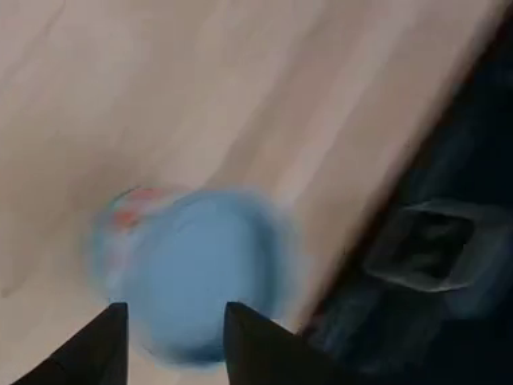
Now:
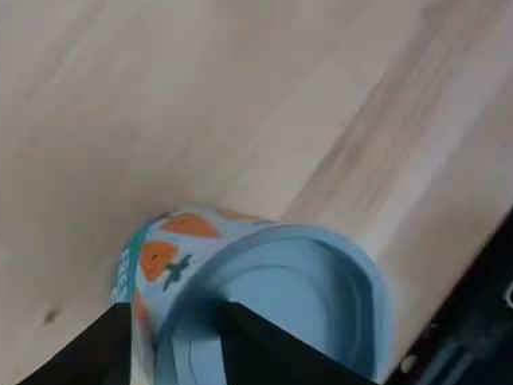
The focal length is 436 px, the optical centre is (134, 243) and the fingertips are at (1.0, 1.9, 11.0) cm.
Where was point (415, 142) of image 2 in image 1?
[301, 140]
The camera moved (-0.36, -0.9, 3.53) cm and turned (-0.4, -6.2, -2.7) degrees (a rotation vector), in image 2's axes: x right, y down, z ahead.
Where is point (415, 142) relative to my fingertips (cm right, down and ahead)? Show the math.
Match in image 1: (301, 140)
Lens distortion: small
Without the rotation = (301, 140) rotated by (0.4, 6.2, 2.7) degrees = (363, 141)
Disparity in x = 363 - 415 = -52 px
Pixels from centre = 363 - 134 = 229 px
Depth = (focal length * move right - pixels from centre * move ahead) / disparity = (436 * (-0.36) - 229 * 3.53) / (-52) = (-156.96 - 808.37) / (-52) = -965.33 / (-52) = 18.6 cm
Right of the camera ≈ 12.2 cm
Down from the camera ≈ -4.3 cm
Offset = (right, down, depth) - fingertips = (12.2, -4.3, 18.6) - (1.0, 1.9, 11.0) = (11.2, -6.2, 7.6) cm
If I closed now, would that point be between the fingertips? no
